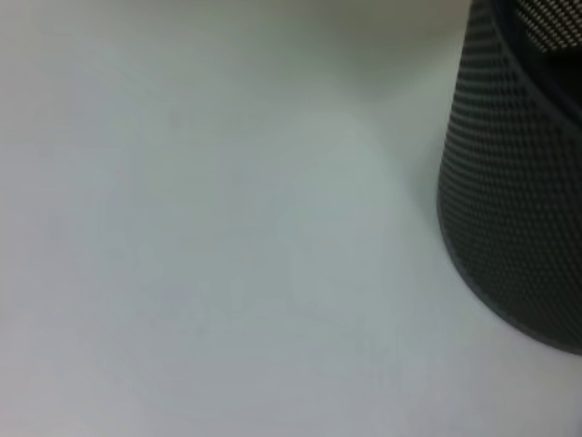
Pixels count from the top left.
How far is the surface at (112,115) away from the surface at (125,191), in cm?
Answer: 2.2
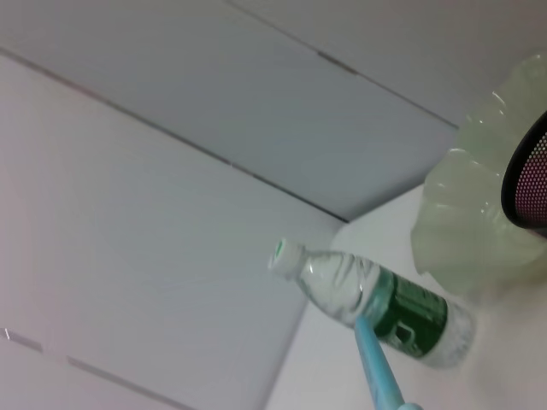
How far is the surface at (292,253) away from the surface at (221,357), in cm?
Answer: 48.7
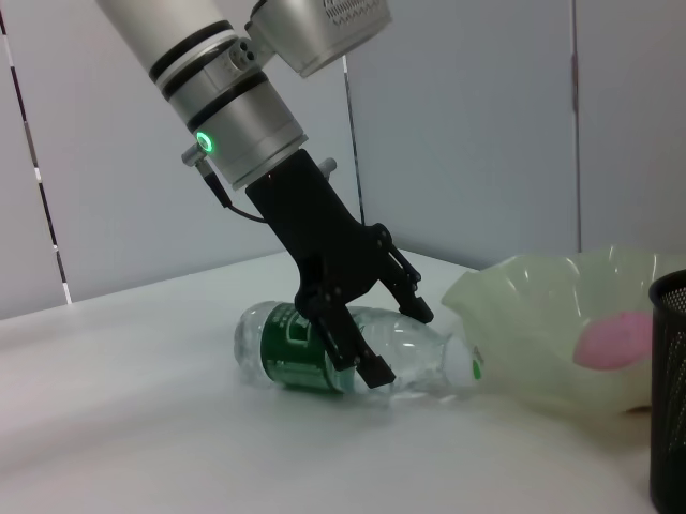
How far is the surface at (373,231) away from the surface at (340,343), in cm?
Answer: 7.4
